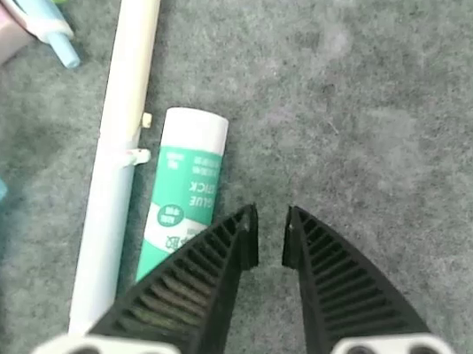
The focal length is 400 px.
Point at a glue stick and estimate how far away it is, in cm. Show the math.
Pixel: (185, 183)
Opposite edges: (152, 192), (214, 204)
Size in pixels = √((214 − 152)² + (204 − 192)²) = 63 px
True size ≈ 1.9 cm
Depth = focal length × true size ÷ size in pixels = 400 × 1.9 ÷ 63 = 12.1 cm
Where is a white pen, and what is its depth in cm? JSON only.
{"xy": [123, 120], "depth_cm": 12.8}
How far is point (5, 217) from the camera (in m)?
0.130
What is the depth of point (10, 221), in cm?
13.0
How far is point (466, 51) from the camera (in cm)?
15.3
